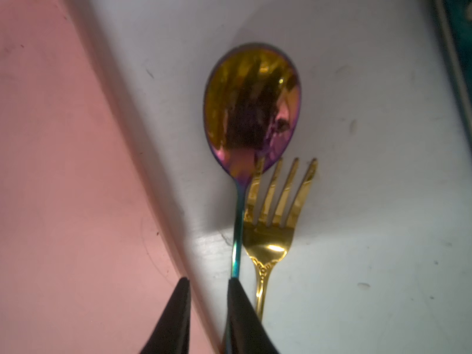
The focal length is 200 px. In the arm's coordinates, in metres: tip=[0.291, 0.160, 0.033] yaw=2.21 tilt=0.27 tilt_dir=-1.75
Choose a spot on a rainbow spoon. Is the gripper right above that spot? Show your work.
Rainbow spoon: pixel (252, 104)
Spot straight below the gripper: (216, 254)
Error right in the picture ≈ 0.016 m
Error up in the picture ≈ 0.078 m
Picture right, in the arm's axes = (cos(yaw), sin(yaw)) = (cos(2.21), sin(2.21)) = (-0.597, 0.803)
Picture up, in the arm's axes = (-sin(yaw), cos(yaw)) = (-0.803, -0.597)
Move = error right · picture right + error up · picture up = 0.016 · (-0.597, 0.803) + 0.078 · (-0.803, -0.597) = (-0.072, -0.034) m
New position = tip + move = (0.291, 0.160) + (-0.072, -0.034) = (0.219, 0.126) m
Distance to move = √((-0.072)² + (-0.034)²) = 0.080 m
Lined up (within 0.02 m)? 0.080 ≥ 0.02, so no
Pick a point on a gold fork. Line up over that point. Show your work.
Gold fork: pixel (270, 235)
Spot straight below the gripper: (216, 254)
Error right in the picture ≈ 0.028 m
Error up in the picture ≈ 0.016 m
Picture right, in the arm's axes = (cos(yaw), sin(yaw)) = (cos(2.21), sin(2.21)) = (-0.597, 0.803)
Picture up, in the arm's axes = (-sin(yaw), cos(yaw)) = (-0.803, -0.597)
Move = error right · picture right + error up · picture up = 0.028 · (-0.597, 0.803) + 0.016 · (-0.803, -0.597) = (-0.030, 0.013) m
New position = tip + move = (0.291, 0.160) + (-0.030, 0.013) = (0.261, 0.173) m
Distance to move = √((-0.030)² + 0.013²) = 0.033 m
Lined up before the move (within 0.02 m)? 0.033 ≥ 0.02, so no
